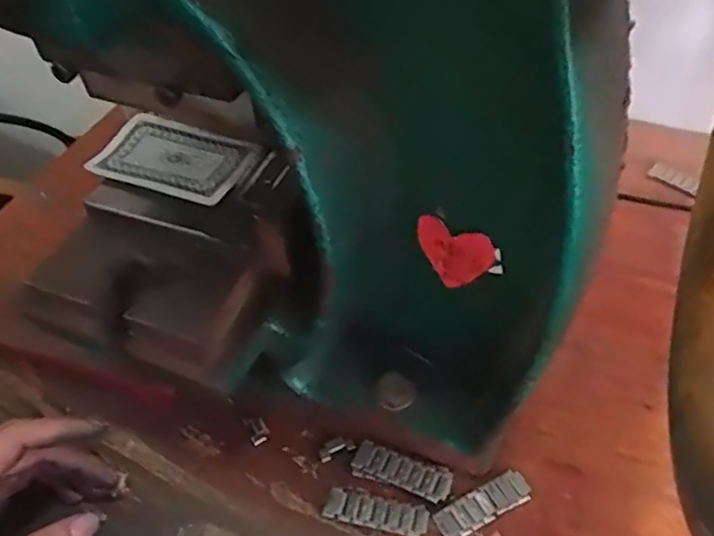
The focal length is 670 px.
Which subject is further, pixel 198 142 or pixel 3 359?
pixel 3 359

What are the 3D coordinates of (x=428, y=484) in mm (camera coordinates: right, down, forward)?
(39, 116, 359)

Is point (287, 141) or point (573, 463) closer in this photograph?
point (287, 141)

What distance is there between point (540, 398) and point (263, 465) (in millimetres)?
165

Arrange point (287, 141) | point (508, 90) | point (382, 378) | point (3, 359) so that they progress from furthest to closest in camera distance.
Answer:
point (3, 359)
point (382, 378)
point (508, 90)
point (287, 141)

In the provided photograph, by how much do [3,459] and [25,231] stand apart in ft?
0.78

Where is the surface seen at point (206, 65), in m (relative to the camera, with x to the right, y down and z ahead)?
(-0.070, -0.094, 0.310)

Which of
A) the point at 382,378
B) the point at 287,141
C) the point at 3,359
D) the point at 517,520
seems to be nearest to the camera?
the point at 287,141

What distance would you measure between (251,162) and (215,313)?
9.1 cm

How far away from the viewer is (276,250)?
0.34m

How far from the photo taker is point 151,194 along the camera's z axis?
1.196ft

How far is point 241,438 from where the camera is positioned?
38.9 cm

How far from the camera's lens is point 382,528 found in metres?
0.35

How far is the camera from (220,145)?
384 mm

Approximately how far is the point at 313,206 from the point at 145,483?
20.3 cm

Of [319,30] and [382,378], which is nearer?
[319,30]

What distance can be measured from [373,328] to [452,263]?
0.208ft

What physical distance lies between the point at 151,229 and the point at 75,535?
0.15m

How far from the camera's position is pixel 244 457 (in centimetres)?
38.2

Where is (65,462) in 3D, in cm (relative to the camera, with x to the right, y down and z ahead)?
(-15.0, 10.0, 34.4)

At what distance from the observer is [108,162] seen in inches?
14.74

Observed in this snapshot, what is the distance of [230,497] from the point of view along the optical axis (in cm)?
36.6

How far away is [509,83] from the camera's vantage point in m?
0.30
